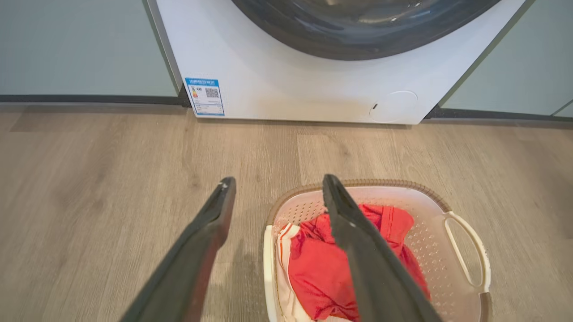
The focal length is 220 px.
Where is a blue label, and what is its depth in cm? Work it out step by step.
Location: (205, 96)
Edges: (191, 99), (220, 93)
Apparent size = sqrt((220 - 191)^2 + (99 - 93)^2) = 30 px
Actual size: about 7.0 cm
Depth = focal length * actual size / apparent size = 220 * 7.0 / 30 = 51.3 cm
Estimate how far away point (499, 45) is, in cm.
42.3
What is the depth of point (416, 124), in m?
0.655
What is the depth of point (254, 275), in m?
0.401
